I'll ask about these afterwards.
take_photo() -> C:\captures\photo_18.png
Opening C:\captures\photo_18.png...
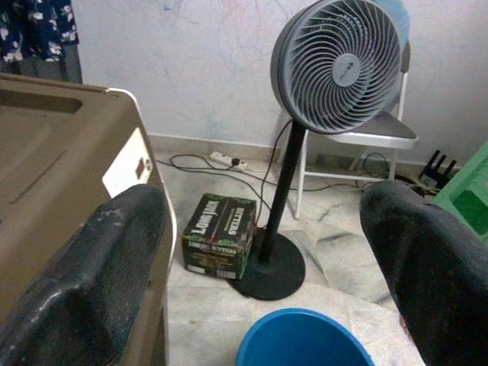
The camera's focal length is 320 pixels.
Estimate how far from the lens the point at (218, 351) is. 81.8 cm
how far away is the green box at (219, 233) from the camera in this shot 92.9 cm
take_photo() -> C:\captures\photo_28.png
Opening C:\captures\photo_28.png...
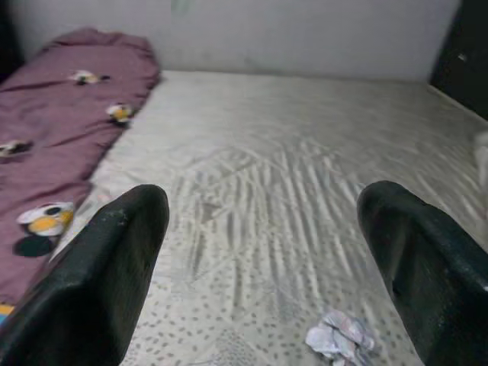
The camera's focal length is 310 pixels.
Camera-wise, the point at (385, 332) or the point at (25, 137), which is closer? the point at (385, 332)
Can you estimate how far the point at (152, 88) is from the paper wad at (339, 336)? 104.1 cm
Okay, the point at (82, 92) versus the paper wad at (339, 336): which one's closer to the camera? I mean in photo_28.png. the paper wad at (339, 336)
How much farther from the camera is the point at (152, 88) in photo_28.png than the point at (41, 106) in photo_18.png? 86.4 cm
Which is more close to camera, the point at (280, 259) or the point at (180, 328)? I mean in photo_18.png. the point at (180, 328)
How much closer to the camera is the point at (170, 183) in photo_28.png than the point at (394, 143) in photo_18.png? 40.4 cm
